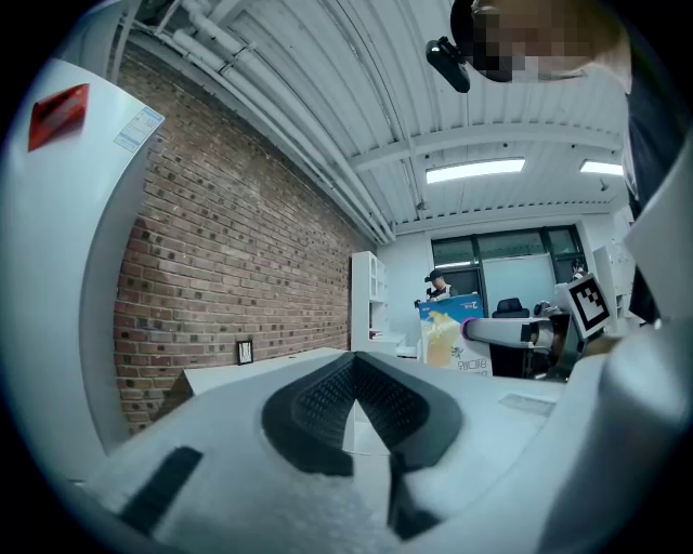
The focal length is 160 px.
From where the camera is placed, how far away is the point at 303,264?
151.3cm

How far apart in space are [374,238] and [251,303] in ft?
9.348

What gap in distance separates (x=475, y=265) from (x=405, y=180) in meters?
2.213

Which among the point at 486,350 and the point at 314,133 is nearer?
the point at 486,350

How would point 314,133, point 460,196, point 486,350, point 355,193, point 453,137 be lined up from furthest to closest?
point 460,196 > point 355,193 > point 453,137 > point 314,133 > point 486,350

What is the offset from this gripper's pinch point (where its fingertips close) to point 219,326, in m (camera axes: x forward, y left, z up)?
(0.670, 0.795, -0.257)

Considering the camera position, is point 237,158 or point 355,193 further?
point 355,193

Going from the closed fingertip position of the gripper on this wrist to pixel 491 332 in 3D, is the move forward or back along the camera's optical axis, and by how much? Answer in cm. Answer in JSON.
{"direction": "forward", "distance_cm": 3.7}

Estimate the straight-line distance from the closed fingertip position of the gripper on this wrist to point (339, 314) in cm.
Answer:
193.7

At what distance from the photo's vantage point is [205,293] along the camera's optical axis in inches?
28.90

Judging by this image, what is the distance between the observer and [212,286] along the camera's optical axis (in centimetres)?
77.7

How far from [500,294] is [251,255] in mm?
4001

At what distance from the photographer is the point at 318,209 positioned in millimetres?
1807

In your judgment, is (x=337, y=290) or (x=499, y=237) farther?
(x=499, y=237)

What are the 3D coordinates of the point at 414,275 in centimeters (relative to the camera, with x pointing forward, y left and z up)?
(305.0, -118.8, -3.3)

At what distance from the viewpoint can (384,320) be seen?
258.4cm

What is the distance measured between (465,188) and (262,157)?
9.504 feet

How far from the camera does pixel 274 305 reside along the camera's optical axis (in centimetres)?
117.1

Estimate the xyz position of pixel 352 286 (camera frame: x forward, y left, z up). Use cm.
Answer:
(219.1, 0.5, -16.9)

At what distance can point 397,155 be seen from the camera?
1557mm

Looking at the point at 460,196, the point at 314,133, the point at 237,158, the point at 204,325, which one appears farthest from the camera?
the point at 460,196

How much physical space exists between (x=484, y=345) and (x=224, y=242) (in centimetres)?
122.5

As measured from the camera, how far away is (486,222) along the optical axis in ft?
8.659

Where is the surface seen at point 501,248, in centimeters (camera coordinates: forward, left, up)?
(273.8, -316.6, 54.1)

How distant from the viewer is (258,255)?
1.084 m

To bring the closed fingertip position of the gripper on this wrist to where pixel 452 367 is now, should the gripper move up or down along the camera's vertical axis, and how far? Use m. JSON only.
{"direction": "down", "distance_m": 0.070}

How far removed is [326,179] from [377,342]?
2012 millimetres
